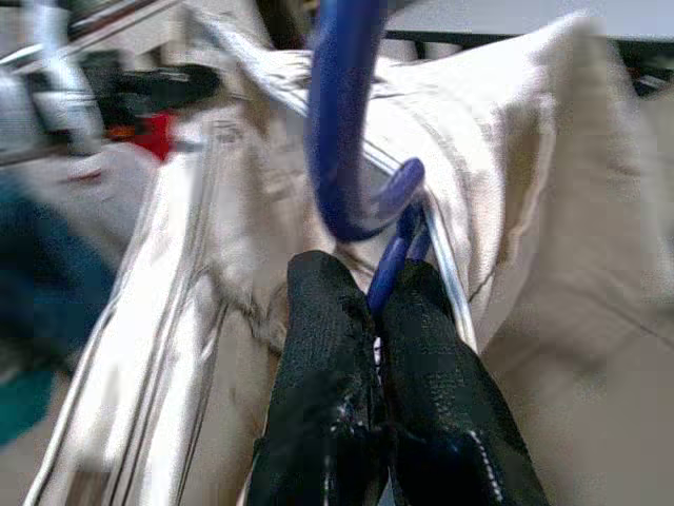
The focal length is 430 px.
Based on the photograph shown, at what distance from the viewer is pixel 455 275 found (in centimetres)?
9.1

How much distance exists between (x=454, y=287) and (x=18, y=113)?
0.30m

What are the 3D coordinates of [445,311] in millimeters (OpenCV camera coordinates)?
(19, 12, 79)

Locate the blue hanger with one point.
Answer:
[342,128]

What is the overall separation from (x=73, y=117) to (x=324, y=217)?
0.28 m

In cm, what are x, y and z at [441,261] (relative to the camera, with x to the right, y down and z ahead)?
(2.2, 0.3, 9.3)

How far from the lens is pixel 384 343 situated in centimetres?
7.3

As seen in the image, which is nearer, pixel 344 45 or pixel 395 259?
pixel 344 45

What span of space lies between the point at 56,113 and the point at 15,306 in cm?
81.2

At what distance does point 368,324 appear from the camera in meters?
0.07

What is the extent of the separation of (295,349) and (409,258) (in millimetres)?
37

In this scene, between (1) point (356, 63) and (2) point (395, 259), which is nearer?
(1) point (356, 63)

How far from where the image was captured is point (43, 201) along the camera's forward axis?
846 millimetres

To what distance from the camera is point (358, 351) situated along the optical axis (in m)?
0.07

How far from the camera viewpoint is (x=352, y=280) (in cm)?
8.7

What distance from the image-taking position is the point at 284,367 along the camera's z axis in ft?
0.22

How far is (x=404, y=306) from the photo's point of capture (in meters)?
0.07
